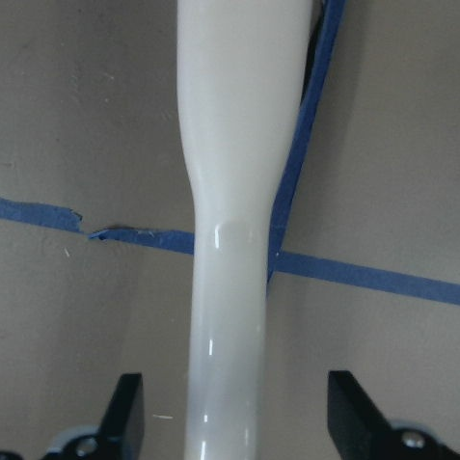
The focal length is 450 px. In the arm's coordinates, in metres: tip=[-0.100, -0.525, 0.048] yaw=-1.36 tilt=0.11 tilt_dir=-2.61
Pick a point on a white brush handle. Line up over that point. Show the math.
White brush handle: pixel (241, 47)
Going straight down, the gripper lands at: (235, 396)
Gap right in the image ≈ 0.000 m
Gap up in the image ≈ 0.116 m
Image right, in the arm's axes = (cos(yaw), sin(yaw)) = (cos(-1.36), sin(-1.36)) = (0.209, -0.978)
Image up, in the arm's axes = (-sin(yaw), cos(yaw)) = (0.978, 0.209)
Move = gap right · image right + gap up · image up = 0.000 · (0.209, -0.978) + 0.116 · (0.978, 0.209) = (0.113, 0.024) m
Target = tip + move = (-0.100, -0.525) + (0.113, 0.024) = (0.013, -0.501) m
Length of the move = √(0.113² + 0.024²) = 0.116 m
Already lined up (within 0.02 m)? 0.116 ≥ 0.02, so no
